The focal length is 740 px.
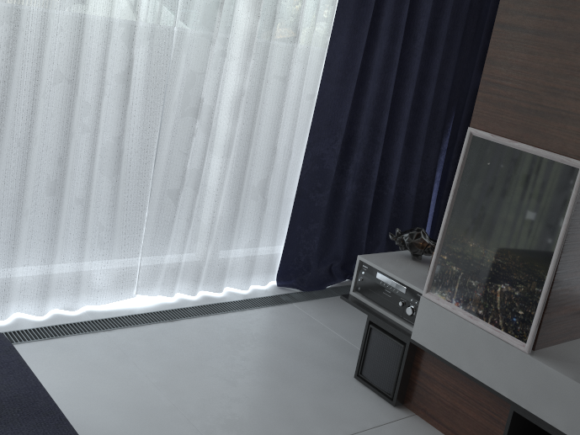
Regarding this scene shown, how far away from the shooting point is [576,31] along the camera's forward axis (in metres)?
2.50

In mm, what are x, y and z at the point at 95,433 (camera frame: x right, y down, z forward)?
(-665, 736, 2607)

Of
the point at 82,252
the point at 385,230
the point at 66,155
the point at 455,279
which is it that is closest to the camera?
the point at 455,279

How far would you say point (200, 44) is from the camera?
11.0 ft

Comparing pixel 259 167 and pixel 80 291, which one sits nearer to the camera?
pixel 80 291

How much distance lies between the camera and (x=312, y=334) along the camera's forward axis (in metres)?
3.68

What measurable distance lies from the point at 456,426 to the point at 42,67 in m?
2.17

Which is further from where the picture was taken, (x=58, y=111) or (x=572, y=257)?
(x=58, y=111)

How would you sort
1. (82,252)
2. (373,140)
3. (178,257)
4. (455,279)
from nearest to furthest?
(455,279)
(82,252)
(178,257)
(373,140)

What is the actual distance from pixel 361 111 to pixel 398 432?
1.82m

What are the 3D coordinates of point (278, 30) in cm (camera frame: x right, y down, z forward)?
(-6, -93, 365)

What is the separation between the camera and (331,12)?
148 inches

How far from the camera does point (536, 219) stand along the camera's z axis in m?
2.64

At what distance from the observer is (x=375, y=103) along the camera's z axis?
4.17m

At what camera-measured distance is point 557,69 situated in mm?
2560

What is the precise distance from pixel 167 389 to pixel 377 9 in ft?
7.44

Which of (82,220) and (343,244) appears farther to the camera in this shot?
(343,244)

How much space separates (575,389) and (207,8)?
85.2 inches

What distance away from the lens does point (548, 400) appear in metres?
2.60

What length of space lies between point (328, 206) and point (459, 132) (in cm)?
99

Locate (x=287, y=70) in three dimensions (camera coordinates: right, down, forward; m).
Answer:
(-0.01, -0.74, 3.68)

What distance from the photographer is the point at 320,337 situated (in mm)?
3664

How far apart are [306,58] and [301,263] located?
1174 mm
